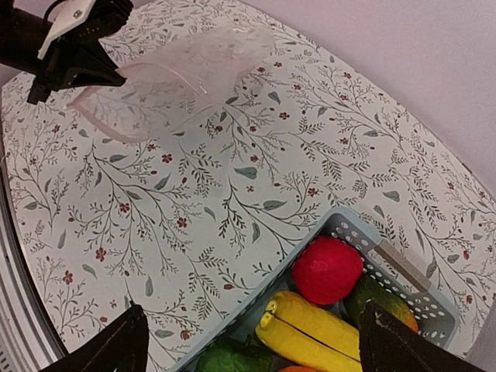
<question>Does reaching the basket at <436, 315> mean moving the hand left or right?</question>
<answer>right</answer>
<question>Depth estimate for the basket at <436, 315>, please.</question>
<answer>22.5 cm</answer>
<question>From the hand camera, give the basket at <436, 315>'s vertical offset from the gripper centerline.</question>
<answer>14.6 cm down</answer>
